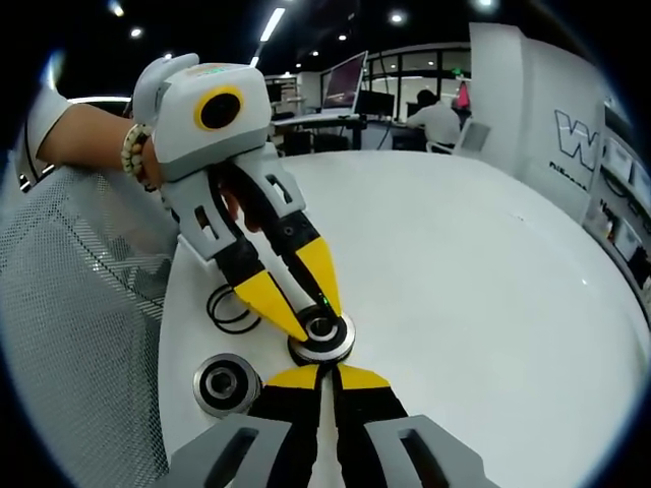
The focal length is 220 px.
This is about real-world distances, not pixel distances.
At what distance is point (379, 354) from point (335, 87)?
2.881 ft

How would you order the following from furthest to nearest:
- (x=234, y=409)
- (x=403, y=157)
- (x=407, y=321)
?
(x=403, y=157), (x=407, y=321), (x=234, y=409)

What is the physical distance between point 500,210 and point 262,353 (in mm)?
471

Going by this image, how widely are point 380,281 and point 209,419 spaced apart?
6.88 inches

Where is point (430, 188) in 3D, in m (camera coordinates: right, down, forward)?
(0.197, -0.131, 0.368)

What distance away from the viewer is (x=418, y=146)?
166.3cm

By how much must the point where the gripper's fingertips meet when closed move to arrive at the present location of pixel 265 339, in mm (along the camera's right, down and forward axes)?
(-48, -3, 15)

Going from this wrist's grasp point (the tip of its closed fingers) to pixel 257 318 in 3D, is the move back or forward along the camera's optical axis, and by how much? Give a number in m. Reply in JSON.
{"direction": "forward", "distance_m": 0.027}

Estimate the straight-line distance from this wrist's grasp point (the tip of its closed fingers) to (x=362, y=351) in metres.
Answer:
0.02

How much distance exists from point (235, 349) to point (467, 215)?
1.191 feet

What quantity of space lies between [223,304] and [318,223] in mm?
146

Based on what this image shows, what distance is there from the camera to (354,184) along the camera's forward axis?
0.36m

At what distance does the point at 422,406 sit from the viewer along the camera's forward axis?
103 mm

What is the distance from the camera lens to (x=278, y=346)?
5.41 inches

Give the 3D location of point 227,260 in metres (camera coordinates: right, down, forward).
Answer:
(-0.054, 0.002, 0.106)

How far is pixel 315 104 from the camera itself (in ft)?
13.58

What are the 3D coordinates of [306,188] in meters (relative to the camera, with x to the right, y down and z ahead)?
(-0.036, -0.111, 0.340)

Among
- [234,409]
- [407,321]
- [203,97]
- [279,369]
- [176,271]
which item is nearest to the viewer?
[203,97]

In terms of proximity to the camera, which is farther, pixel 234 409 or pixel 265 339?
pixel 265 339

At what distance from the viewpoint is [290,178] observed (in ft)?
0.43

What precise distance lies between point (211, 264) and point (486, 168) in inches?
37.57

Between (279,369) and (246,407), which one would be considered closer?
(246,407)

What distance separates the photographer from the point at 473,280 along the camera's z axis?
0.19 metres

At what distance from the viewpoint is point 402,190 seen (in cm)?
34.7

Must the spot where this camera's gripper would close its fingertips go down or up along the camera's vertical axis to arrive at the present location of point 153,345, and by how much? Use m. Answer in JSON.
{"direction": "down", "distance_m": 0.022}

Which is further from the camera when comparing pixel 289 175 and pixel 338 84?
pixel 338 84

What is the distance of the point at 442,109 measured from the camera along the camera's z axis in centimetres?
134.2
